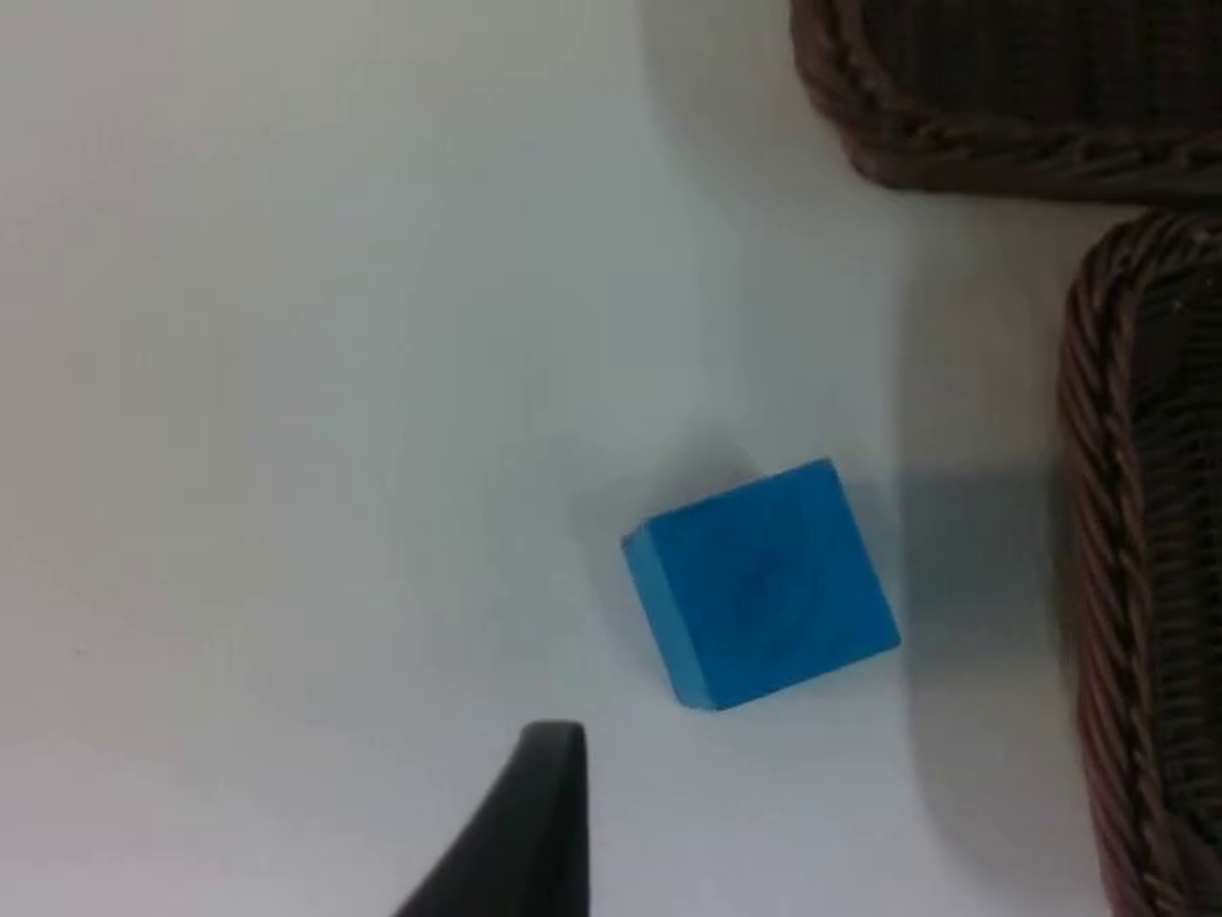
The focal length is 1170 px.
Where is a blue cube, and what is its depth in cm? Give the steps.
Position in the image: (762, 585)
Endpoints: (723, 493), (794, 682)
Size in the image = √((794 - 723)² + (682 - 493)²) = 202 px
Real size ≈ 4.8 cm
Distance = focal length · real size / size in the image = 1170 · 4.8 / 202 = 27.8 cm
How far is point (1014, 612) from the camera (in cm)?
33.7
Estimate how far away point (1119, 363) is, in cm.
28.5
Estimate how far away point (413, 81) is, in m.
0.343
